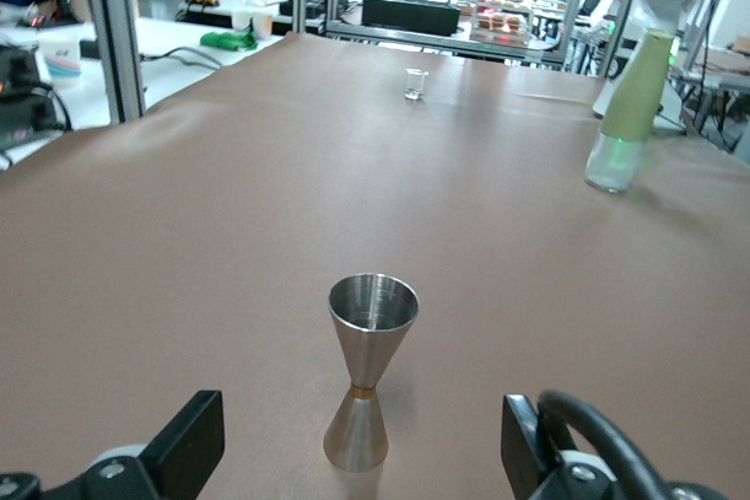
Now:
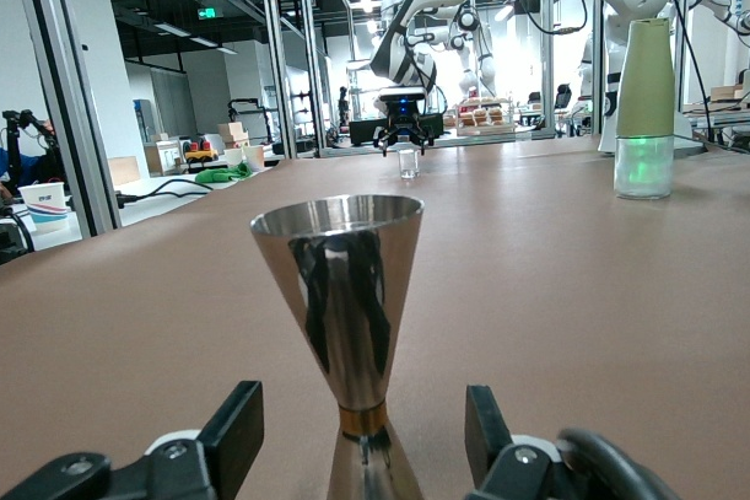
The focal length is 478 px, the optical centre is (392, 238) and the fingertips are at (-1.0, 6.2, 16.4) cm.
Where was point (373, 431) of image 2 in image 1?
[368, 398]
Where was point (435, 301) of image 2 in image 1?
[411, 269]
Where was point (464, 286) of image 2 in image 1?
[435, 259]
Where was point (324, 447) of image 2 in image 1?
[328, 387]
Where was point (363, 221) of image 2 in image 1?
[385, 315]
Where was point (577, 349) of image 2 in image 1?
[498, 338]
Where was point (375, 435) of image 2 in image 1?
[368, 400]
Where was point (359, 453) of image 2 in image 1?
[357, 409]
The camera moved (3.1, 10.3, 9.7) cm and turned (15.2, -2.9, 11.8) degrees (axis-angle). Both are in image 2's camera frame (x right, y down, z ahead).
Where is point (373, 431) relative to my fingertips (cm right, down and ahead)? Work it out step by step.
Match in image 1: (368, 398)
Lens distortion: small
With the camera's turn undone = (368, 398) rotated by (-15.2, 2.9, -11.8) degrees = (443, 555)
Parallax in y = 555 - 431 = 124 px
Pixels from centre = 555 - 238 = 317 px
Depth = (focal length · move down - pixels from centre · move ahead) / parallax = (478 · 10.3 - 317 · 9.7) / 124 = (4923.4 - 3074.9) / 124 = 1848.5 / 124 = 14.9 cm
Right of the camera = (x - centre x) · depth / focal length = (373 - 392) · 14.9 / 478 = -0.6 cm
Down from the camera = (y - centre y) · depth / focal length = (431 - 238) · 14.9 / 478 = 6.0 cm
Offset = (right, down, depth) - fingertips = (-0.6, 6.0, 14.9) - (-1.0, 6.2, 16.4) = (0.4, -0.2, -1.5) cm
Between the fingers? yes
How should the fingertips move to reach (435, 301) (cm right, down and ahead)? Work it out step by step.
Match in image 1: (411, 269)
Lens distortion: small
With the camera's turn undone = (411, 269) rotated by (-15.2, 2.9, -11.8) degrees = (457, 394)
Parallax in y = 394 - 301 = 93 px
Pixels from centre = 394 - 238 = 156 px
Depth = (focal length · move down - pixels from centre · move ahead) / parallax = (478 · 10.3 - 156 · 9.7) / 93 = (4923.4 - 1513.2) / 93 = 3410.2 / 93 = 36.7 cm
Right of the camera = (x - centre x) · depth / focal length = (435 - 392) · 36.7 / 478 = 3.3 cm
Down from the camera = (y - centre y) · depth / focal length = (301 - 238) · 36.7 / 478 = 4.8 cm
Offset = (right, down, depth) - fingertips = (3.3, 4.8, 36.7) - (-1.0, 6.2, 16.4) = (4.3, -1.4, 20.3) cm
Between the fingers? no
